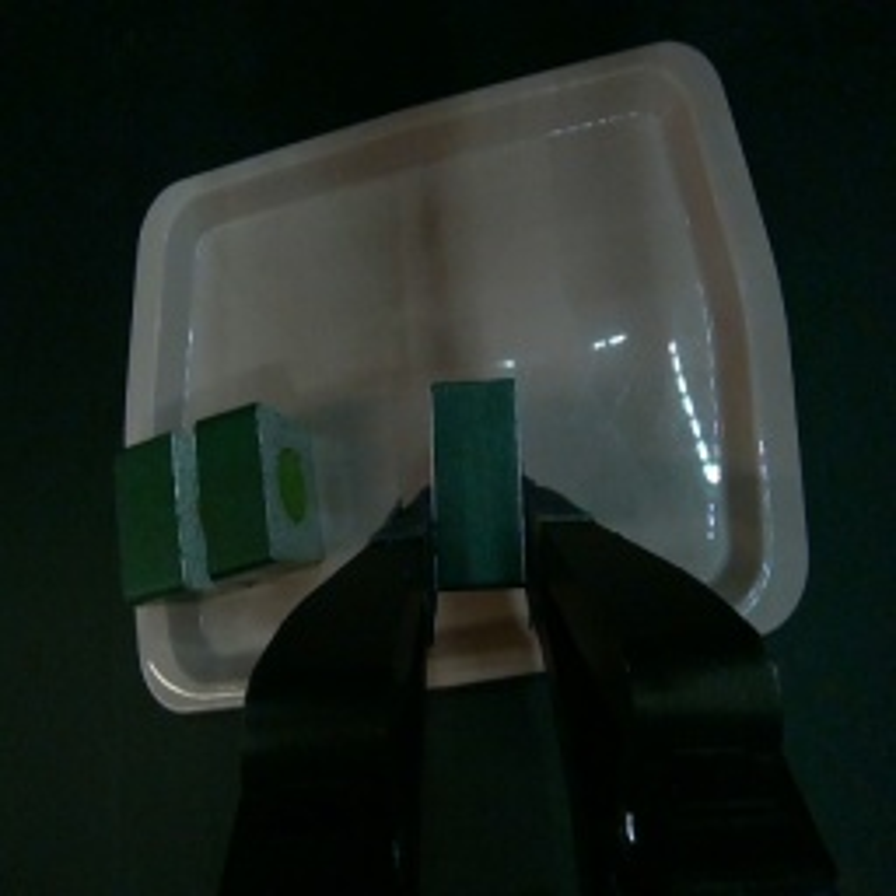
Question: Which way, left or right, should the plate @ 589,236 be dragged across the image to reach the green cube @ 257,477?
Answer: left

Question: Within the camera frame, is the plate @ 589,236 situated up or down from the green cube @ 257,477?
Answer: up

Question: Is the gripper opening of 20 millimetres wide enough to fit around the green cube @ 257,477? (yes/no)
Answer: no

